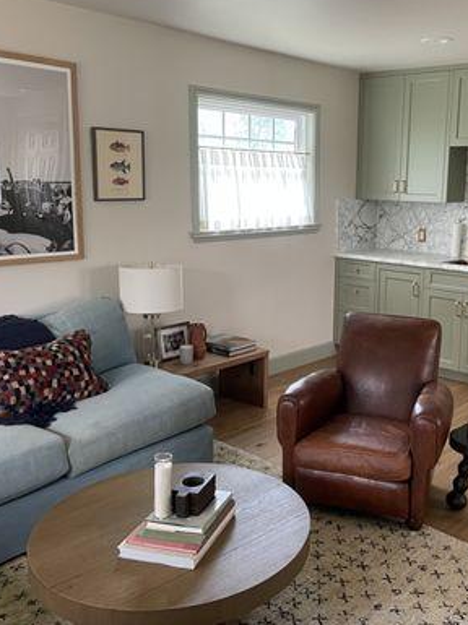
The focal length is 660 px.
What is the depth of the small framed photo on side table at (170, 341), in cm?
398.2
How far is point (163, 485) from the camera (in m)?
1.996
